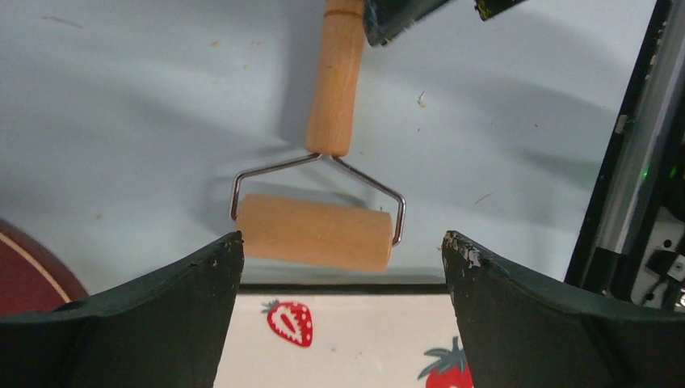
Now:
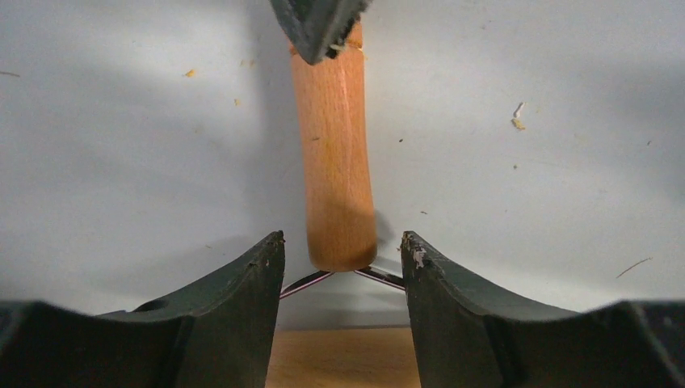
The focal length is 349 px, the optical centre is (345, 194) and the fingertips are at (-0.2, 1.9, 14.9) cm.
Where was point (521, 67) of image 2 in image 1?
[424, 74]
